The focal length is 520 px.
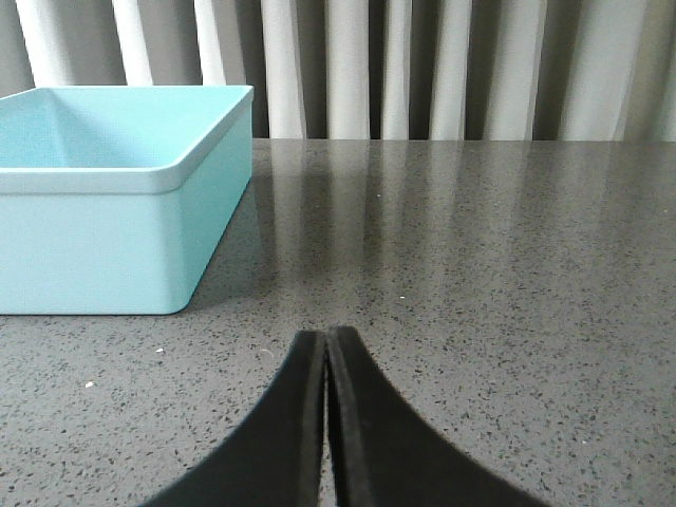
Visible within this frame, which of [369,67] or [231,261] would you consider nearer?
[231,261]

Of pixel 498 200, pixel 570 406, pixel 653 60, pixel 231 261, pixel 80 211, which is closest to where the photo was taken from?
pixel 570 406

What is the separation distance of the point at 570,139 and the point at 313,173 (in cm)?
38.3

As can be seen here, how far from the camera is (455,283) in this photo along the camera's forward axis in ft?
1.265

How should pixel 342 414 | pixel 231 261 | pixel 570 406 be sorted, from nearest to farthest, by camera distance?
pixel 342 414 < pixel 570 406 < pixel 231 261

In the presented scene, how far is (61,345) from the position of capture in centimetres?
32.6

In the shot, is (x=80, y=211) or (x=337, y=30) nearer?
(x=80, y=211)

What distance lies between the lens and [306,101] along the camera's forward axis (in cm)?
77.6

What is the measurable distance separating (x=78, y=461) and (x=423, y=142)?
0.602m

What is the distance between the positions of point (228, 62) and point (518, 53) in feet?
1.315

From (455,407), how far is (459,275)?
0.142 metres

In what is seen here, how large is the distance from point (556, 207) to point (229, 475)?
0.505m

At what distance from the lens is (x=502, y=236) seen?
45.7 centimetres

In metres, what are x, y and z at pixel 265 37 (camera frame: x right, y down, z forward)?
(-0.103, -0.272, 0.736)

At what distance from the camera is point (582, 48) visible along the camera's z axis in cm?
69.1

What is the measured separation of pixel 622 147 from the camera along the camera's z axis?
69.0 cm

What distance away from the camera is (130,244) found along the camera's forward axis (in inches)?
12.81

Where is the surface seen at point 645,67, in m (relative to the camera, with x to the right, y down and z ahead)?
(0.407, -0.216, 0.692)

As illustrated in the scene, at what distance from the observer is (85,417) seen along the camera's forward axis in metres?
0.270

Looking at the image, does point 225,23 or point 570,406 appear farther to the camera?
point 225,23

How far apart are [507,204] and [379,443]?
1.599 ft

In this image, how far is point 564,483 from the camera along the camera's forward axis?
22.9cm

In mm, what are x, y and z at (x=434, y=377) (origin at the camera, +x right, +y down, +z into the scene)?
(54, 83, 292)
